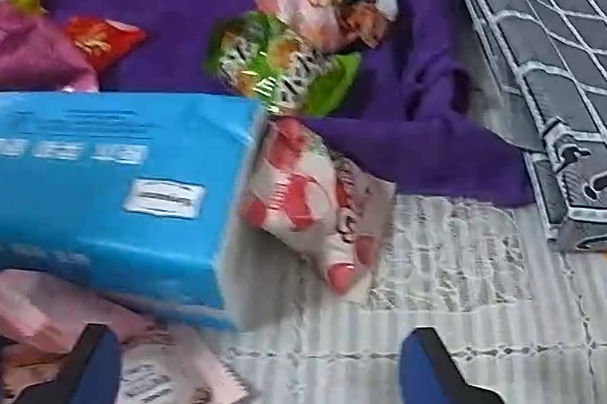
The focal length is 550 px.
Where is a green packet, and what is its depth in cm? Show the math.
Pixel: (259, 56)
Edges: (210, 39), (344, 97)
Span in the image = √((344 − 210)² + (97 − 39)²) = 146 px
True span ≈ 7.8 cm
Distance from the camera = focal length × true span / span in the image = 550 × 7.8 / 146 = 29.4 cm
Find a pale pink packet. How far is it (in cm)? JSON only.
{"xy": [36, 310], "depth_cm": 17.0}
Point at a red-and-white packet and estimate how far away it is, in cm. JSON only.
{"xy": [309, 193], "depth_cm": 21.3}
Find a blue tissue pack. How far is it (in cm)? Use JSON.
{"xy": [115, 193], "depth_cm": 19.6}
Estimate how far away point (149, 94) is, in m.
0.23
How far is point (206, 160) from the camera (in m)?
0.20
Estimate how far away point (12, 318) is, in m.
0.17
